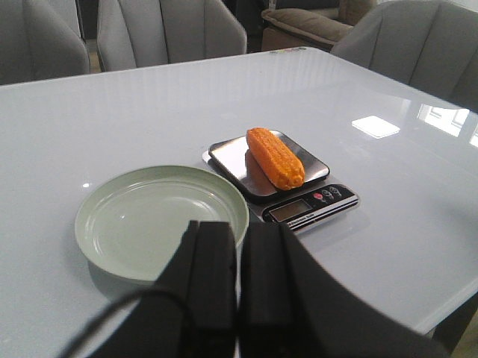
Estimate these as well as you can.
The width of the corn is 5 centimetres.
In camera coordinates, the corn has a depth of 46 centimetres.
